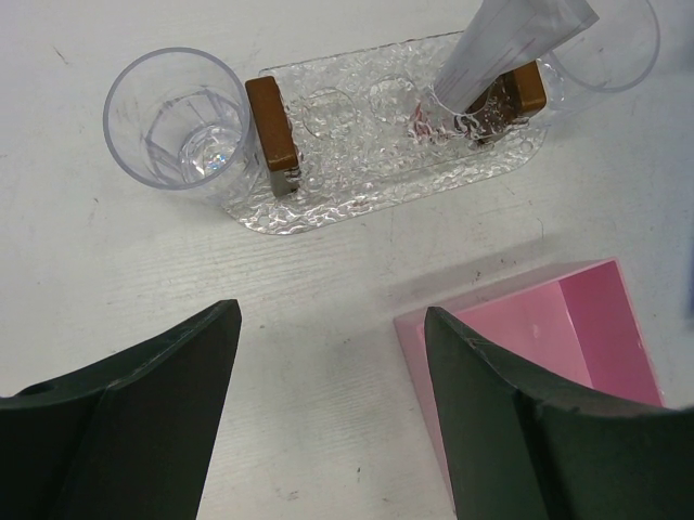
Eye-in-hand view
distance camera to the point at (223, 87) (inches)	10
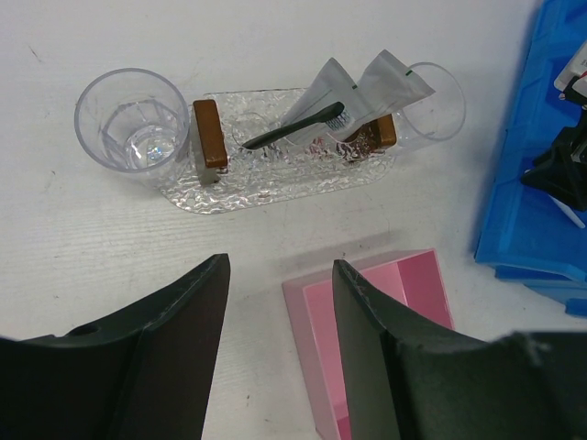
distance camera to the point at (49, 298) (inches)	13
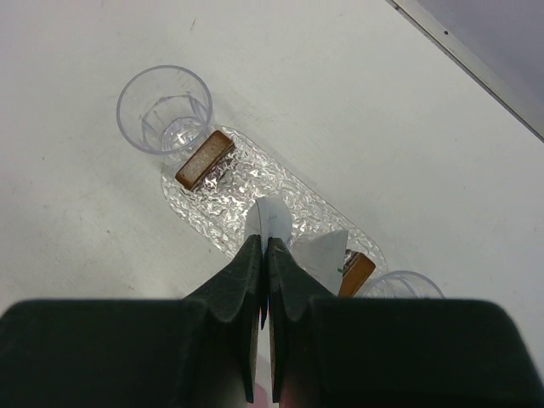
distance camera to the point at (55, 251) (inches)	14
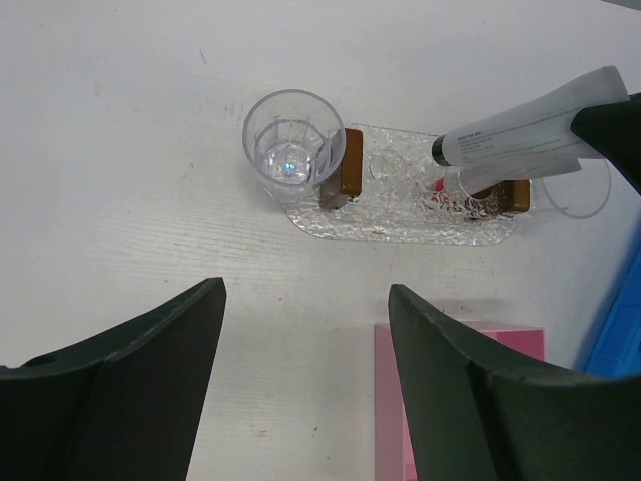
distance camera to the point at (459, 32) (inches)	19
